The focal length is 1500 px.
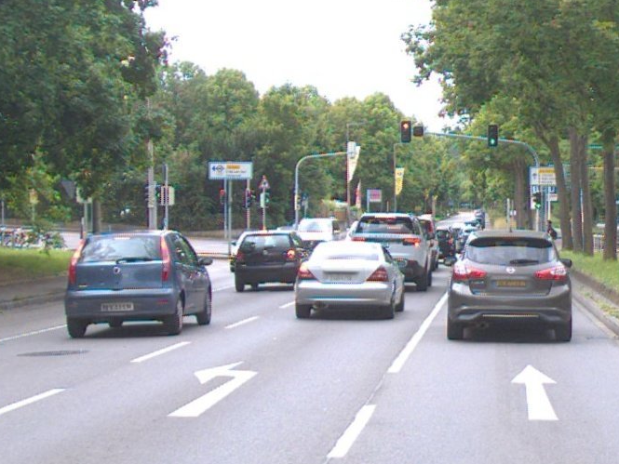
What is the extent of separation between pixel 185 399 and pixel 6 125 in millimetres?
28365

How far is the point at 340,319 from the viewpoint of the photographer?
2644 centimetres

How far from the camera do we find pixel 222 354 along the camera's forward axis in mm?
18908

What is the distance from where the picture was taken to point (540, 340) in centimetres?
2146

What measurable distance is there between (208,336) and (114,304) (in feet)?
5.46

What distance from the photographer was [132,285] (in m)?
21.5

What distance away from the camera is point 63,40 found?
3251 centimetres

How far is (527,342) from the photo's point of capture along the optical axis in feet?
68.5

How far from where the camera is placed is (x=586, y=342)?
2099 centimetres

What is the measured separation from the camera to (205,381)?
15.6 metres

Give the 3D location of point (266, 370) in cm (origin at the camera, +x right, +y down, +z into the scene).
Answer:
(-46, 147, 1700)

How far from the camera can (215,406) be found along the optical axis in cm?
1362

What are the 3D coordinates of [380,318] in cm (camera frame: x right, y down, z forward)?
(123, 145, 2643)

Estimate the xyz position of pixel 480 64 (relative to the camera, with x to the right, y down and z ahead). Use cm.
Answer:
(434, -409, 3820)

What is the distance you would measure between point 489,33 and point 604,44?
115 inches
